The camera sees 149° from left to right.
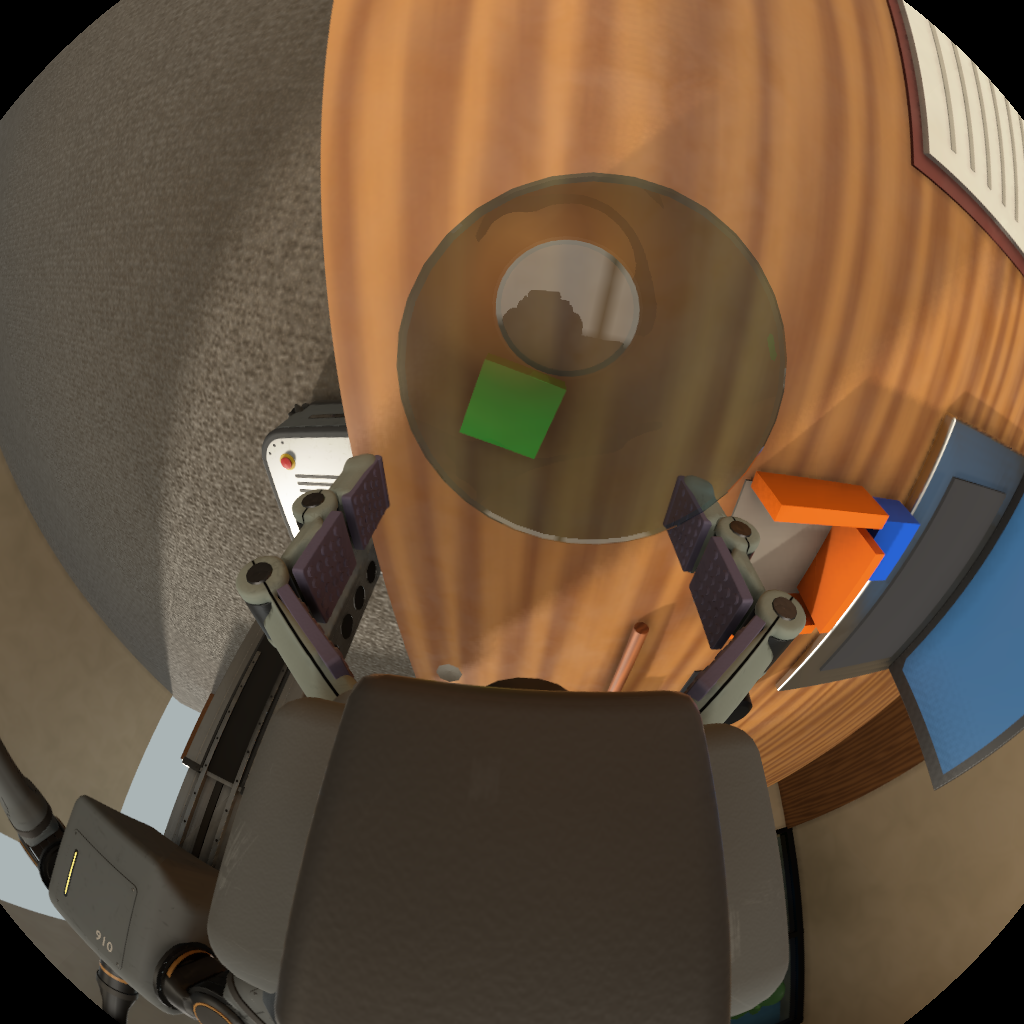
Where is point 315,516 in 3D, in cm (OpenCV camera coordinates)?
(-5.7, 0.1, 10.4)

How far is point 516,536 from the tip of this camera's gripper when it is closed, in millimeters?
132

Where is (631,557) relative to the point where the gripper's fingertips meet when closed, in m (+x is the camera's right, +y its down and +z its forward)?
(0.081, 0.042, 0.133)

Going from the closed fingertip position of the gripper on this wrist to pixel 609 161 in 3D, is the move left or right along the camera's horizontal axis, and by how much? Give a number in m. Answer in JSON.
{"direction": "right", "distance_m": 0.040}

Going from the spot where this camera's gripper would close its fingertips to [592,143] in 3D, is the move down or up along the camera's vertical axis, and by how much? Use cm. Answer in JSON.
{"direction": "up", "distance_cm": 16.6}

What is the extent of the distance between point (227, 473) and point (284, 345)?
61.2cm

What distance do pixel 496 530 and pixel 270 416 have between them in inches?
44.47

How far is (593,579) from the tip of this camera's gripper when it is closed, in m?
0.170

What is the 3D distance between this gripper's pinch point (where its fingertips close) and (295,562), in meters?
0.083

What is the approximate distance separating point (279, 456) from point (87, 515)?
2.408 m

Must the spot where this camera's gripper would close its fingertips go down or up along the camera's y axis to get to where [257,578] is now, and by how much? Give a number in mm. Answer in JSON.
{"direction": "down", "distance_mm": 25}

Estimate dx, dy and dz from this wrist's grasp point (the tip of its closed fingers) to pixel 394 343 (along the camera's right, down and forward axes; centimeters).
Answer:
(-7.1, -8.4, 5.4)

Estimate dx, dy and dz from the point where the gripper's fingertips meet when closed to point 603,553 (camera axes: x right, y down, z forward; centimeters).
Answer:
(5.9, 3.8, 13.2)

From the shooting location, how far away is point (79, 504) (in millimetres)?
1446

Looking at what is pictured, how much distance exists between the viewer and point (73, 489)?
4.493 feet

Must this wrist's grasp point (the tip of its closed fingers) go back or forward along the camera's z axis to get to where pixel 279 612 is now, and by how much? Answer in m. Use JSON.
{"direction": "back", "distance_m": 0.064}

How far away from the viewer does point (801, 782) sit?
6.886ft

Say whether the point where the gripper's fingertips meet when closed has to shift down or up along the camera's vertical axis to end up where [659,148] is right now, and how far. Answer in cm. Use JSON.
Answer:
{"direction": "up", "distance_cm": 16.6}

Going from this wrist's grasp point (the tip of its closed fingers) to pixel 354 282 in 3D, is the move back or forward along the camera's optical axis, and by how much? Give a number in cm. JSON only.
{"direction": "forward", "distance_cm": 3.3}

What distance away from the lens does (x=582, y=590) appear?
29.7 centimetres
